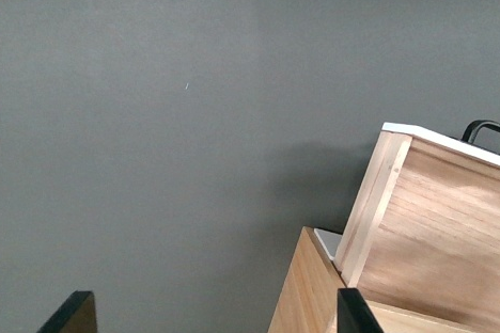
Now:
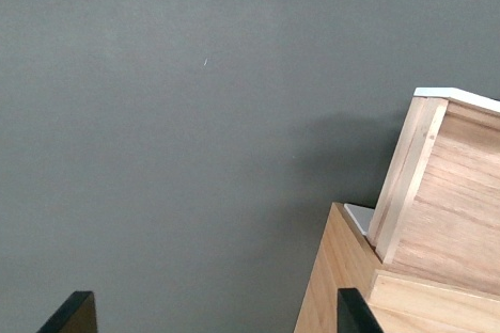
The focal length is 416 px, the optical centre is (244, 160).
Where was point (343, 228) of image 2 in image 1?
[312, 253]
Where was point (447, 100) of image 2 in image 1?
[411, 137]
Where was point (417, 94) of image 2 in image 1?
[384, 129]
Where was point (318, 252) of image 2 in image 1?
[287, 275]
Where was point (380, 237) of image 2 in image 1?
[346, 262]
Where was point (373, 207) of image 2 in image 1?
[341, 233]
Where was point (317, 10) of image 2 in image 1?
[296, 43]
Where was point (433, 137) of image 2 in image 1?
[397, 170]
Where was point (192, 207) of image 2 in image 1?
[166, 226]
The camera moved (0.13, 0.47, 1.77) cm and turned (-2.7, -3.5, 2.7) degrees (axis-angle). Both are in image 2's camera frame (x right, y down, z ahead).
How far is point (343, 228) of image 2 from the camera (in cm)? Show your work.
In image 1: (312, 253)
Lens distortion: small
With the camera's turn undone = (312, 253) rotated by (2.7, 3.5, -2.7) degrees = (342, 230)
Shift in y = 230 − 228 = 2 px, too small to triangulate
Estimated depth ≈ 49.8 cm
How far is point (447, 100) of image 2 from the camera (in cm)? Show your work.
In image 1: (411, 137)
Lens distortion: small
With the camera's turn undone = (411, 137) rotated by (2.7, 3.5, -2.7) degrees = (440, 108)
Shift in y = 108 − 100 = 8 px, too small to triangulate
Estimated depth ≈ 37.2 cm
